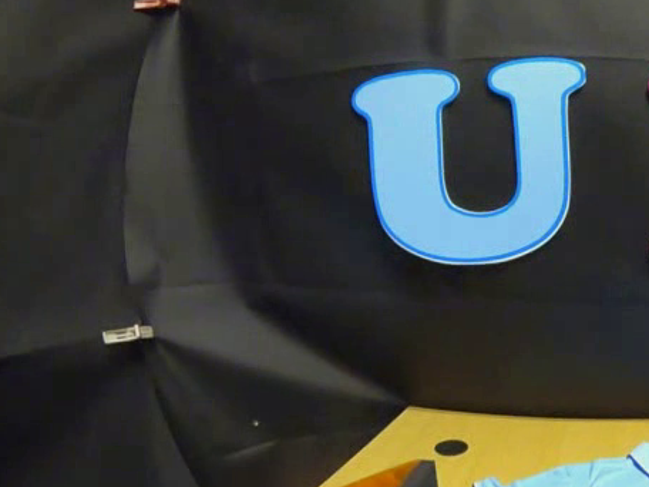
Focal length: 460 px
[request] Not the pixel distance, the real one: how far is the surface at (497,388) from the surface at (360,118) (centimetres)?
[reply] About 52.7 centimetres.
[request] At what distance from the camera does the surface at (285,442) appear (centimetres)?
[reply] About 82.1 centimetres.
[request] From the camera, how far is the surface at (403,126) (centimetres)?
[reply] About 62.6 centimetres.
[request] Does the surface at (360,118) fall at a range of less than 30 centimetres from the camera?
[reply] Nope.
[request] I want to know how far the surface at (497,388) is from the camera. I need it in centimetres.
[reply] About 66.9 centimetres.
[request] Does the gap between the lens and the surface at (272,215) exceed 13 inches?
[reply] Yep.
